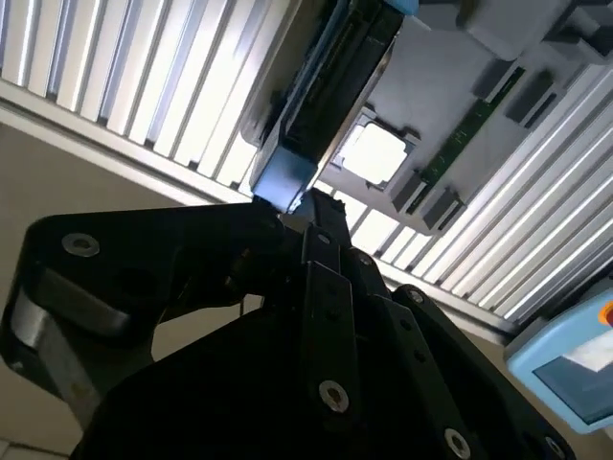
Check whether the blue bracket located at 283,181 lies at a greater depth than point 426,65.
Answer: nope
Compute the depth of point 124,237 in camera coordinates. A rough figure will do.
Answer: 0.08 m
Now find how far the blue bracket located at 283,181 is from point 426,65. A rough figure will do.
Answer: 0.19 m
What is the distance between the camera and point 77,85? A rough figure will do.
Answer: 0.30 m
Say the depth of point 316,154. A rough figure will do.
Answer: 0.17 m
Depth estimate for point 482,25, please. A rough figure will do.
Answer: 0.15 m
